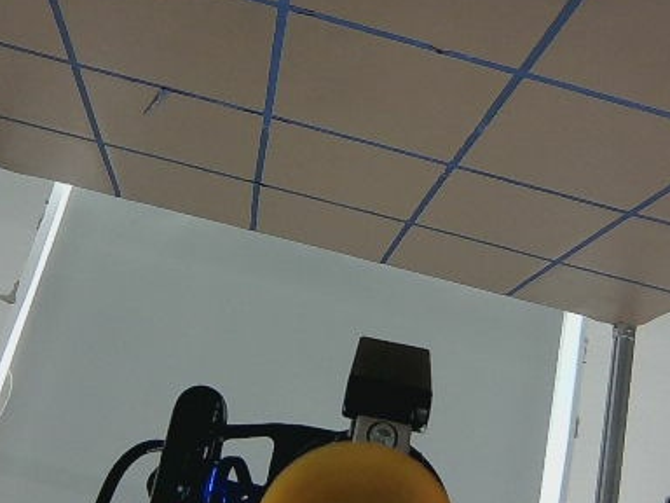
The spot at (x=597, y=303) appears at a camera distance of 1.41 metres.
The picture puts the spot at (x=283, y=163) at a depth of 1.12 metres.
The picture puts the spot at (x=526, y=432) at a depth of 2.48 metres.
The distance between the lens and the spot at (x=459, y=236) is 1.24 metres.
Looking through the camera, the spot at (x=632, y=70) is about 0.74 metres away.
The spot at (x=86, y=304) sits 2.44 metres from the camera.
